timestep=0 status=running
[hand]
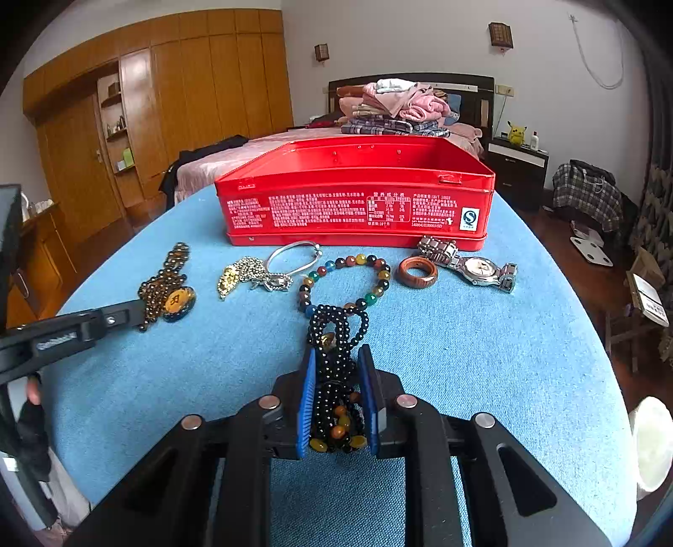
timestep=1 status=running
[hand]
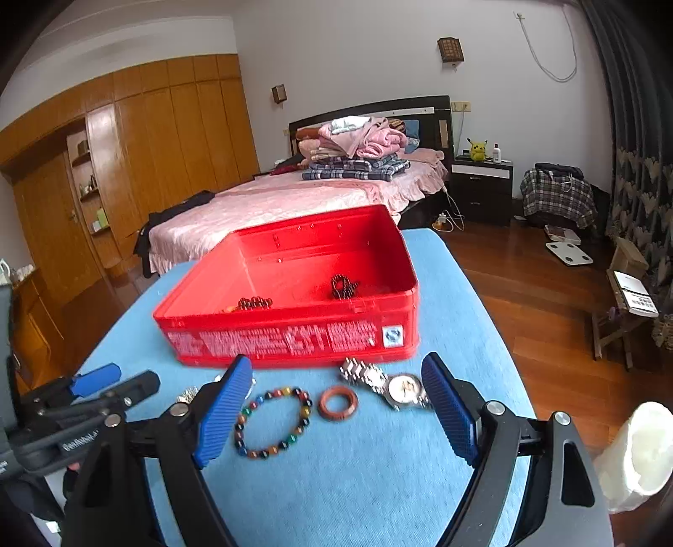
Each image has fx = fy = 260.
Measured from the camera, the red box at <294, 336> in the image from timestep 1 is 19.4 centimetres away.
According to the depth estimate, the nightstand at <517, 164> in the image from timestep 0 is 136.6 centimetres from the camera.
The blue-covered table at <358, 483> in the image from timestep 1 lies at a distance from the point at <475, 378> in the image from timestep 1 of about 11.7 centimetres.
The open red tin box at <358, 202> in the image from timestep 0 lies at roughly 19.2 centimetres from the camera.
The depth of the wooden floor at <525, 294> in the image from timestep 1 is 97.3 centimetres.
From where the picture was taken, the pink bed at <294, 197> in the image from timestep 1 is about 109.8 centimetres away.
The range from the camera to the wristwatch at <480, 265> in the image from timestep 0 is 17.3 centimetres.
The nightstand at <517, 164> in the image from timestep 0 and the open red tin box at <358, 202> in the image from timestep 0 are 192.2 centimetres apart.
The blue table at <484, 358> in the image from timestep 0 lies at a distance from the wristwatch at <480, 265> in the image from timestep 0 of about 8.0 centimetres.
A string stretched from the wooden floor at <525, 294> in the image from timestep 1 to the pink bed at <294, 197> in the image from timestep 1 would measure 116.0 centimetres.
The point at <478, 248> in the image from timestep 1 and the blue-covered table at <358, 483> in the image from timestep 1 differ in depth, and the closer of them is the blue-covered table at <358, 483> in the image from timestep 1.
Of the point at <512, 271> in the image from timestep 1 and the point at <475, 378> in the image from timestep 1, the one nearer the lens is the point at <475, 378> in the image from timestep 1.
